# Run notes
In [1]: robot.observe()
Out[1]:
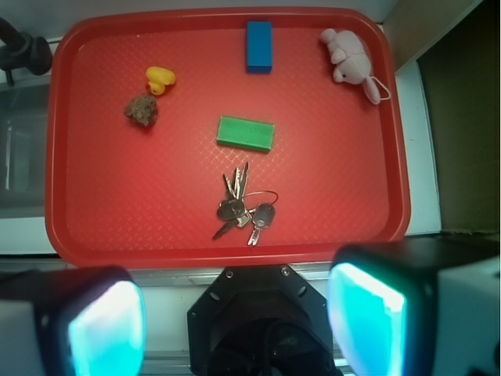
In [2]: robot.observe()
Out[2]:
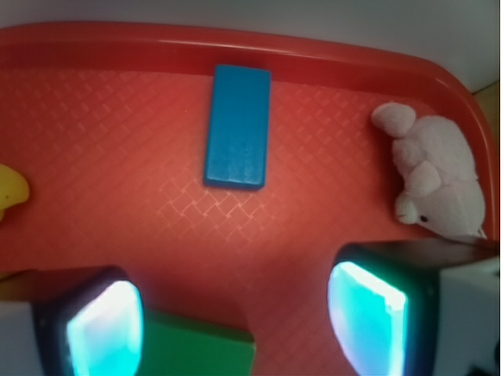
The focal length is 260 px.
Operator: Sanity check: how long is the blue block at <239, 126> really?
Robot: Around 2.5 inches
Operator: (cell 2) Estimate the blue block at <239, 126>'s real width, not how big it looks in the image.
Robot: Around 1.2 inches
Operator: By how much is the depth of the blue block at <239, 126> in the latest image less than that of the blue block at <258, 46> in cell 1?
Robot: 6.7 inches
